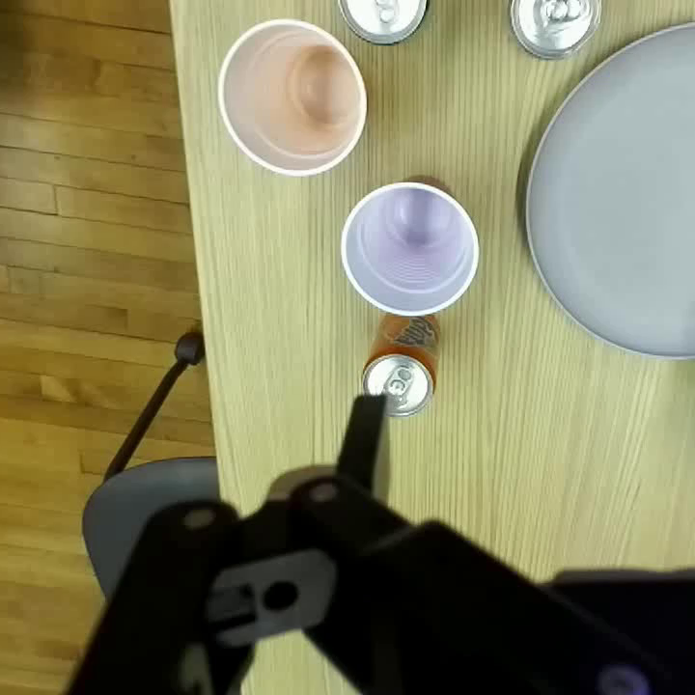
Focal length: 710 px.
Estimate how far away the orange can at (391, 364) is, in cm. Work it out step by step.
Real span ~ 5.3 cm
Opposite edges: (366, 362), (436, 368)
Apparent span = sqrt((436 - 366)**2 + (368 - 362)**2) = 70 px
Distance from the camera = focal length * real span / apparent span = 710 * 5.3 / 70 = 53.8 cm
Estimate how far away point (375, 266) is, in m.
0.525
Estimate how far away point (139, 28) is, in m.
1.289
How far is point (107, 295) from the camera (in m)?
1.500
